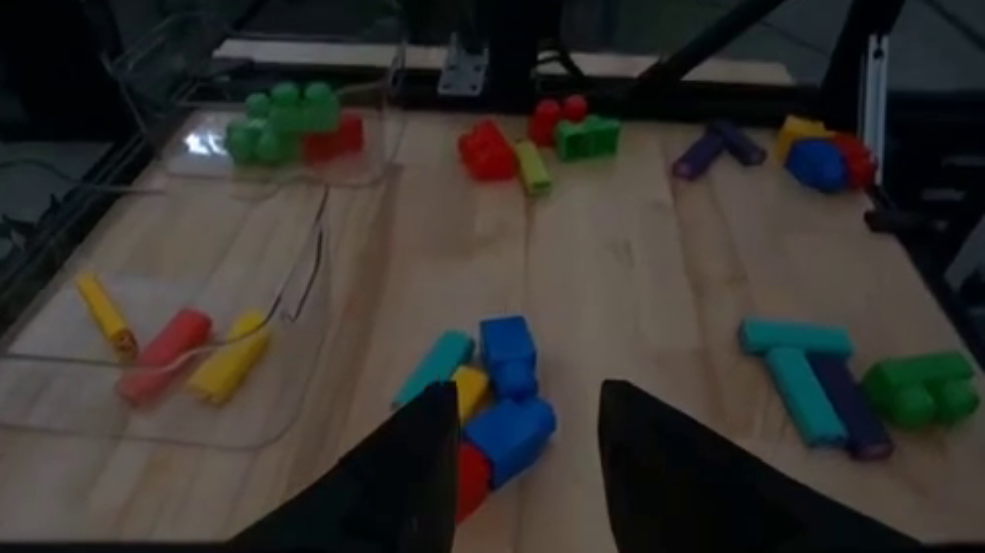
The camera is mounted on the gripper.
Prompt: Quick question: the red block at column 475, row 465 or the small plastic toy brick at column 220, row 375, which is closer to the gripper's fingertips?
Response: the red block

Prompt: Is the blue block at column 509, row 431 within 140 mm of the gripper's fingertips by straight-line distance?
Response: nope

